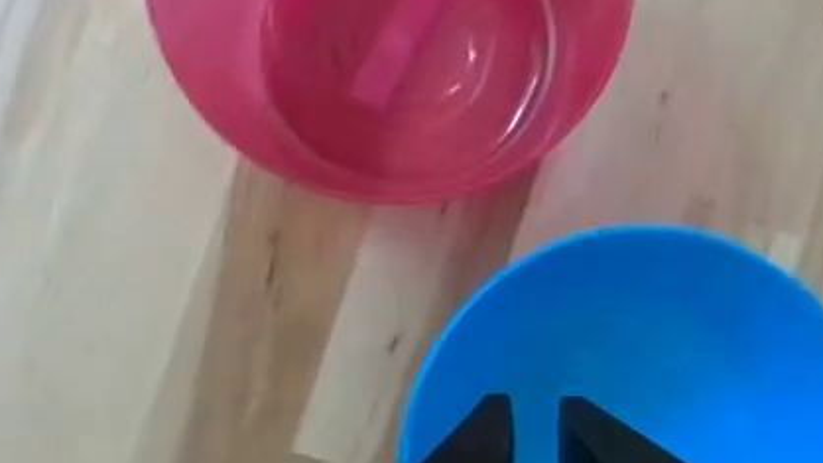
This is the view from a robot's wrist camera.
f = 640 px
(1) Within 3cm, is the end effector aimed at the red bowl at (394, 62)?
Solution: no
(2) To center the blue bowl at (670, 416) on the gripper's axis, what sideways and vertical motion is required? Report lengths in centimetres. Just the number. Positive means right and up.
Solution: [4.8, -3.8]
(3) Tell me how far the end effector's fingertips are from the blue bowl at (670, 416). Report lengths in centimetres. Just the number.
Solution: 9.9
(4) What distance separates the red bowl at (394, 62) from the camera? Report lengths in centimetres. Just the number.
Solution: 19.7
